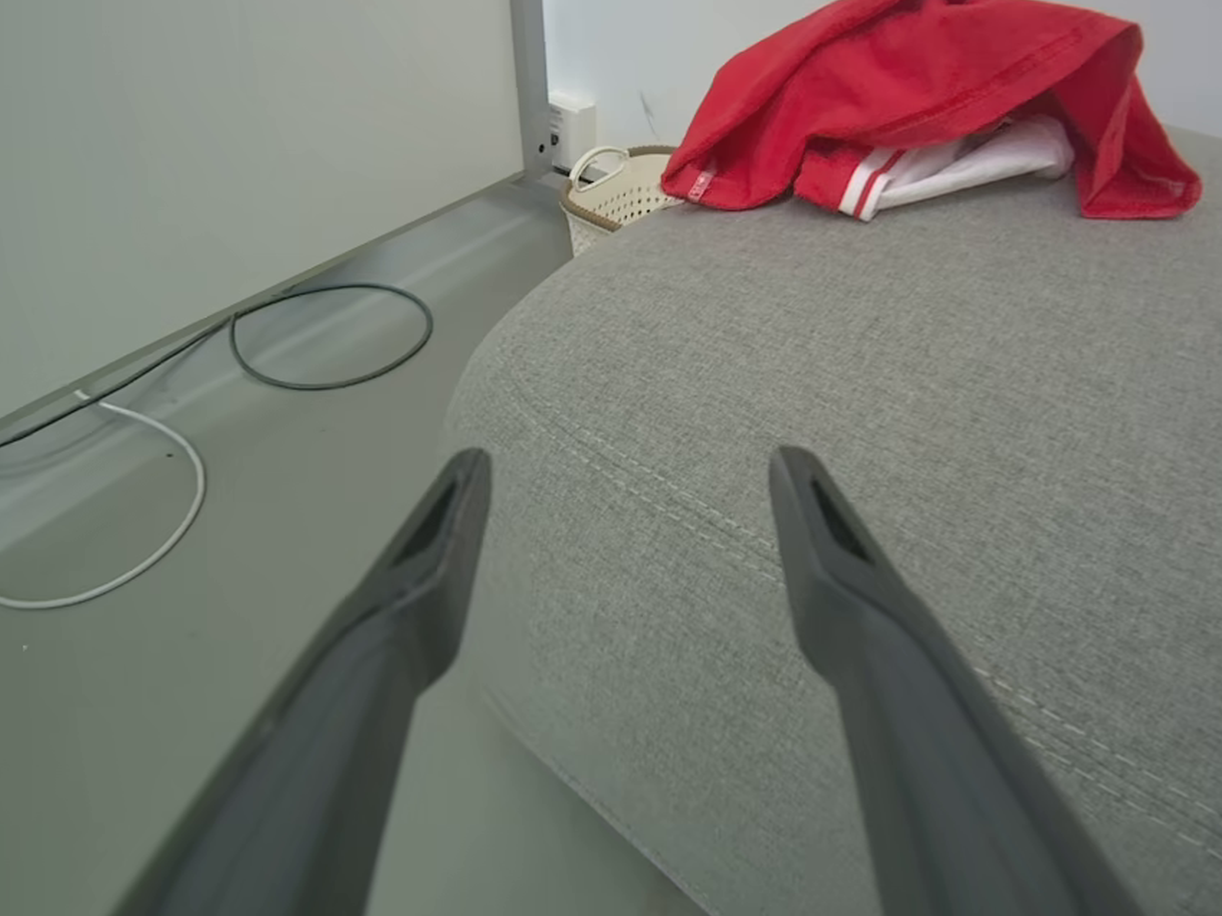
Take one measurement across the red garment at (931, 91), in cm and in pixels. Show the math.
True size ≈ 18.5 cm
Edges: (713, 86), (1142, 96)
Apparent size = √((1142 - 713)² + (96 - 86)²) = 429 px
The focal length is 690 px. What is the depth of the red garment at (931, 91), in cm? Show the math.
Distance from the camera = focal length · true size / apparent size = 690 · 18.5 / 429 = 29.8 cm
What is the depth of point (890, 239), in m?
0.291
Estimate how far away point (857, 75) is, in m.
0.298
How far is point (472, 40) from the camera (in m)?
0.744
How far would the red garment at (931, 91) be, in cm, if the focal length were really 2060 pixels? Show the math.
Distance from the camera = focal length · true size / apparent size = 2060 · 18.5 / 429 = 88.8 cm
